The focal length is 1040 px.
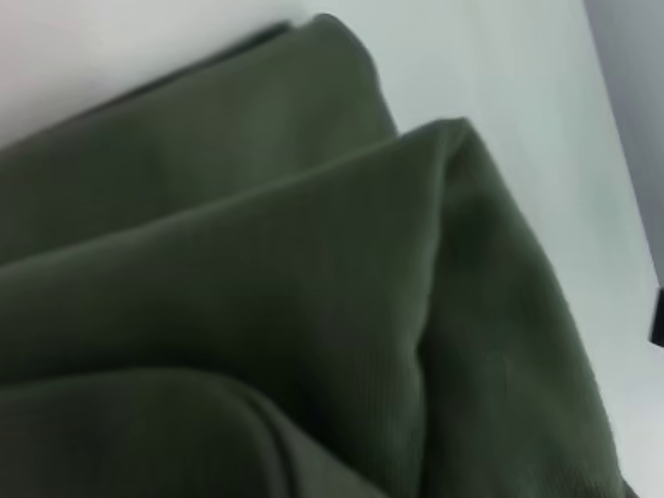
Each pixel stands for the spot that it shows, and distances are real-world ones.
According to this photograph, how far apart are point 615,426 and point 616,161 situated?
0.603ft

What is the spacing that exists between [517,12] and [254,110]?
0.285m

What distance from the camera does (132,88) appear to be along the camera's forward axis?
1.020 feet

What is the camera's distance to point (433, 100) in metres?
0.472

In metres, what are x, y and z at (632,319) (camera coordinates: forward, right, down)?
(0.641, 0.187, 0.044)

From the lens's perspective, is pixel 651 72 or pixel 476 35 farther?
pixel 651 72

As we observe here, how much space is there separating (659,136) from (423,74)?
29.7 cm

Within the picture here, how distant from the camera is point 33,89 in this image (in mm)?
280

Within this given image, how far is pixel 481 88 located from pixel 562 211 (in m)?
0.101

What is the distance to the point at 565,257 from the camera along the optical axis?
57.1cm

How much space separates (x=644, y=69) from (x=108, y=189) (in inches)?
19.84

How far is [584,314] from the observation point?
22.73 inches

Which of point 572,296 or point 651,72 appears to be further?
point 651,72

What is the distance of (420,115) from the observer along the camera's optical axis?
45.8 centimetres

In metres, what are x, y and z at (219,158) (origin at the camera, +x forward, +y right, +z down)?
(0.319, -0.034, -0.028)

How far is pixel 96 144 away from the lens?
0.925 feet

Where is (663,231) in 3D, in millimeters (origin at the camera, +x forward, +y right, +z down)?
(721, 232, -12)

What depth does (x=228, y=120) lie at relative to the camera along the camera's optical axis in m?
0.326

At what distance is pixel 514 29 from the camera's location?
0.569m

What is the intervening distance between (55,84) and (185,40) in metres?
0.060
